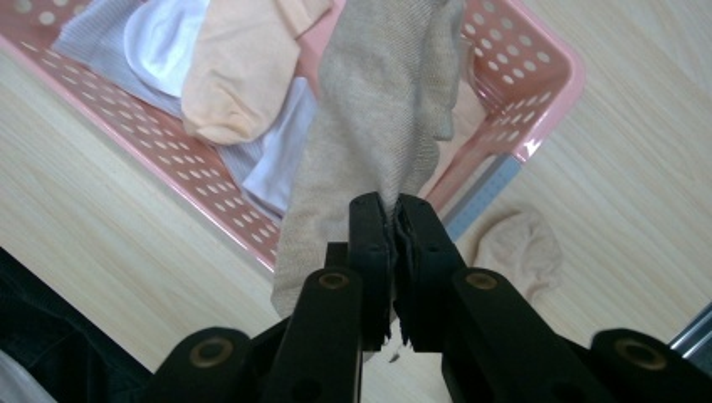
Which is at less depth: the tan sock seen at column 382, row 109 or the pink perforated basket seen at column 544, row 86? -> The tan sock.
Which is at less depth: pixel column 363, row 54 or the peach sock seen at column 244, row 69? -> Pixel column 363, row 54.
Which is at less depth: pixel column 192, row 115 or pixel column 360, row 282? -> Pixel column 360, row 282.
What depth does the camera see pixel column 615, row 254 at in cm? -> 29.9cm.
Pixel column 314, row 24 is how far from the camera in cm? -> 28.4cm.
